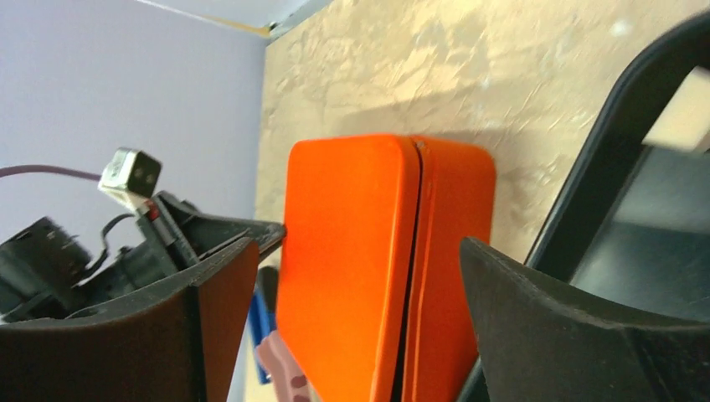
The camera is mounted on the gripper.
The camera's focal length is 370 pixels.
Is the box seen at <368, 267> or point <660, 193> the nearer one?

Point <660, 193> is closer.

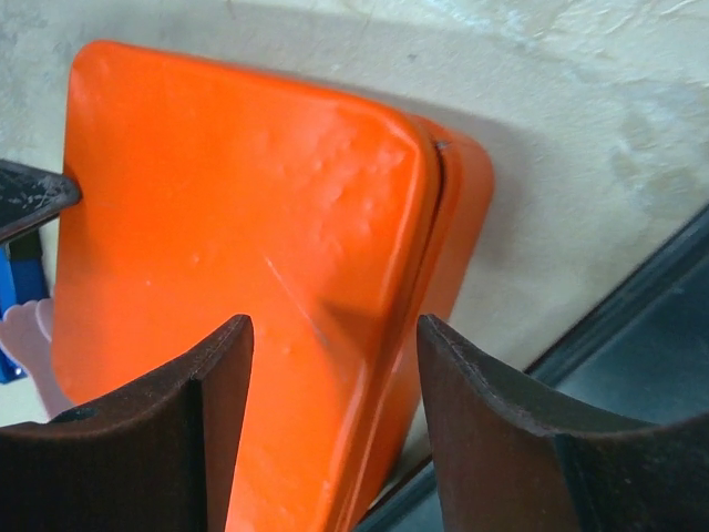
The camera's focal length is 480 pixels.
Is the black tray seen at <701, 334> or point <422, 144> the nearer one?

Point <422, 144> is closer.

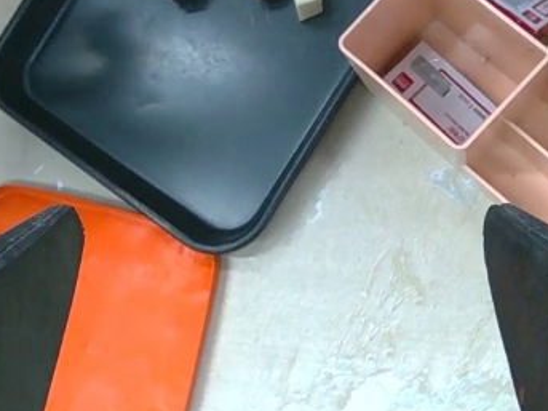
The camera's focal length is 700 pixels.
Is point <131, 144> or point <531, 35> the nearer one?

Point <531, 35> is closer.

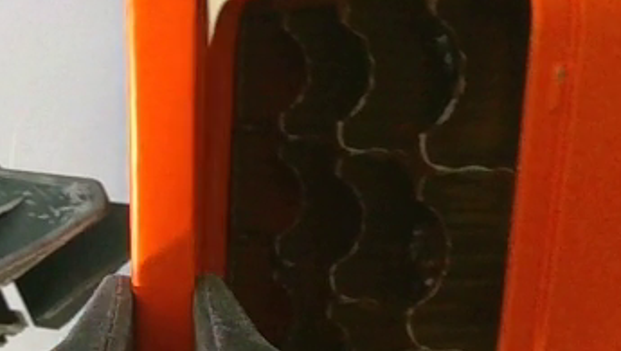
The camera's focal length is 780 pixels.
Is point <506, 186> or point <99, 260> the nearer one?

Point <506, 186> is closer.

